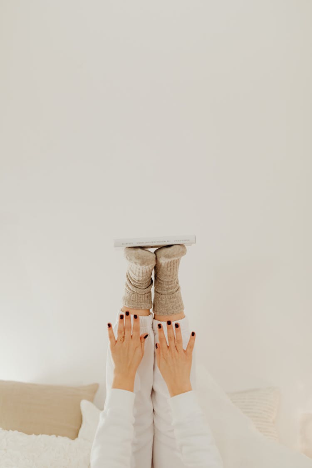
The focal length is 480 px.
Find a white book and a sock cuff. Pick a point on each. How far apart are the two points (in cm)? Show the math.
White book: at (154, 241), depth: about 131.2 cm
Sock cuff: at (168, 303), depth: about 140.7 cm
Difference in the image plane: about 18.7 cm
Depth difference = 140.7 - 131.2 = 9.5 cm
Total distance = sqrt(difference in the image plane^2 + depth difference^2) = sqrt(18.7^2 + 9.5^2) = 21.0 cm
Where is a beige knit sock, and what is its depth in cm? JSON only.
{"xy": [168, 280], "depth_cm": 139.8}
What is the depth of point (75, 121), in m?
1.921
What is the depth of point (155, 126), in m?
1.894
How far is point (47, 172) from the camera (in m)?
1.914
